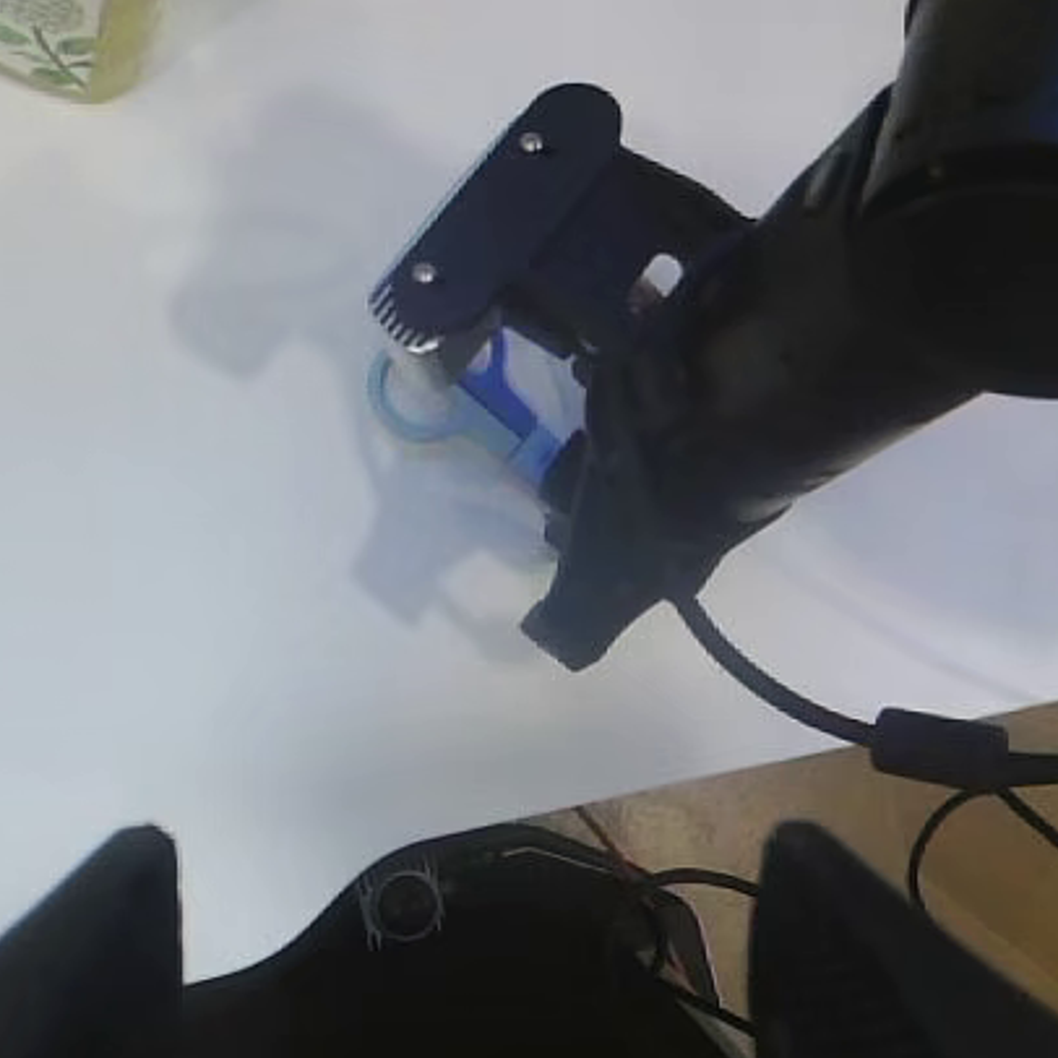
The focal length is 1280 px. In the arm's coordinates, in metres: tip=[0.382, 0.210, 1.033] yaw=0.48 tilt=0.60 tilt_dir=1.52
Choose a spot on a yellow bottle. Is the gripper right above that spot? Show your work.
Yellow bottle: pixel (76, 45)
Going straight down, the gripper lands at: (157, 802)
Error right in the image ≈ -0.035 m
Error up in the image ≈ 0.213 m
Image right, in the arm's axes = (cos(yaw), sin(yaw)) = (cos(0.48), sin(0.48)) = (0.887, 0.462)
Image up, in the arm's axes = (-sin(yaw), cos(yaw)) = (-0.462, 0.887)
Move = error right × image right + error up × image up = -0.035 × (0.887, 0.462) + 0.213 × (-0.462, 0.887) = (-0.129, 0.173) m
Goal = tip + move = (0.382, 0.210) + (-0.129, 0.173) = (0.253, 0.383) m
Distance to move = √((-0.129)² + 0.173²) = 0.216 m
Lined up (within 0.02 m)? 0.216 ≥ 0.02, so no
